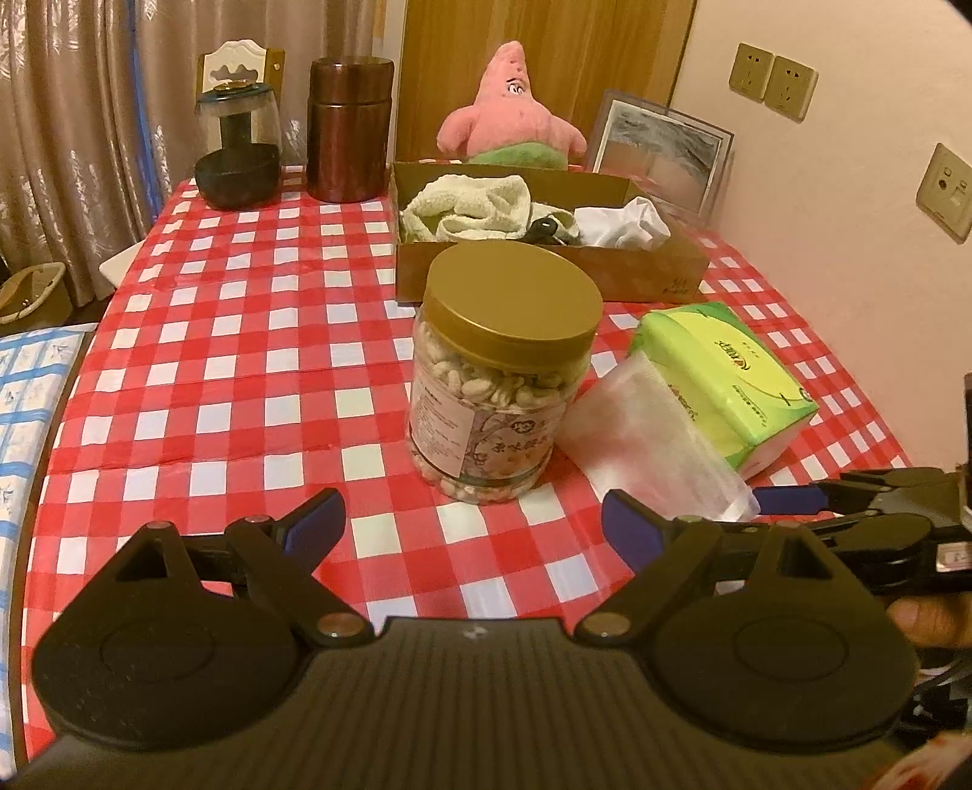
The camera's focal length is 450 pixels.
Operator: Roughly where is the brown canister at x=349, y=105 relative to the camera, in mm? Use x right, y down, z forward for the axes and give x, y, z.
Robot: (-153, -342, 465)
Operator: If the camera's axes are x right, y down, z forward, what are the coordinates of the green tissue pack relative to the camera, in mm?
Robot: (173, 6, 263)
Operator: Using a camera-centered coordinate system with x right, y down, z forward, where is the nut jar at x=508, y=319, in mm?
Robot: (15, -30, 207)
